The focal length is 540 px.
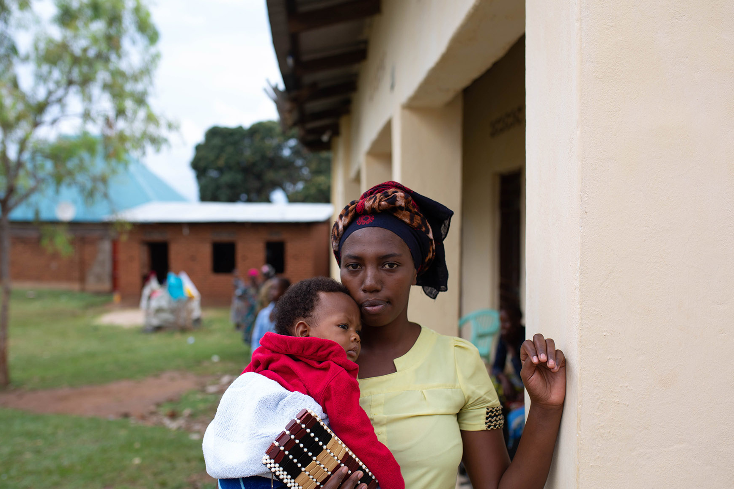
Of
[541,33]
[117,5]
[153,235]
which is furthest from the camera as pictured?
[153,235]

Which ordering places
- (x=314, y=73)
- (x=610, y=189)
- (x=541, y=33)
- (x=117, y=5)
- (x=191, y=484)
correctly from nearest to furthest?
(x=610, y=189) → (x=541, y=33) → (x=191, y=484) → (x=314, y=73) → (x=117, y=5)

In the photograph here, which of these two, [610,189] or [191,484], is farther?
[191,484]

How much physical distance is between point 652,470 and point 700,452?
12cm

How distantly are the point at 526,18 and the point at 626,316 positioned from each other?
93cm

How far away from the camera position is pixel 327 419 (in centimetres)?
138

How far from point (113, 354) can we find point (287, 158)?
20.3m

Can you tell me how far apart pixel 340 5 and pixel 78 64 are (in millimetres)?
5834

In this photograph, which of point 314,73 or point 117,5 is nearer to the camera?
point 314,73

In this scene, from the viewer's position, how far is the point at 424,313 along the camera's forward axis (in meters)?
3.33

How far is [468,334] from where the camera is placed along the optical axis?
620cm

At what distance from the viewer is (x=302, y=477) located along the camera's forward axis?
1.29m

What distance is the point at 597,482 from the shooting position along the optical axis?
1.25m

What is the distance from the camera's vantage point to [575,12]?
1258 mm

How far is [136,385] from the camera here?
321 inches

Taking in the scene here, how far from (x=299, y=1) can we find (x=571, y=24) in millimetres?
3532

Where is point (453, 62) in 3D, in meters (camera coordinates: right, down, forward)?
(0.41, -0.87, 2.59)

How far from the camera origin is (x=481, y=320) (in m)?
5.60

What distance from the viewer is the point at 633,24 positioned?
4.12 feet

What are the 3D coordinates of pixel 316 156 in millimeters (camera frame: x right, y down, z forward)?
(-2795, -4831, 29939)

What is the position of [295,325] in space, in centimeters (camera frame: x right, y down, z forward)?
(-20, 23, 155)

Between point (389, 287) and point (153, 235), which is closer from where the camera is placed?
point (389, 287)

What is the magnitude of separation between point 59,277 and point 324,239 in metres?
10.6
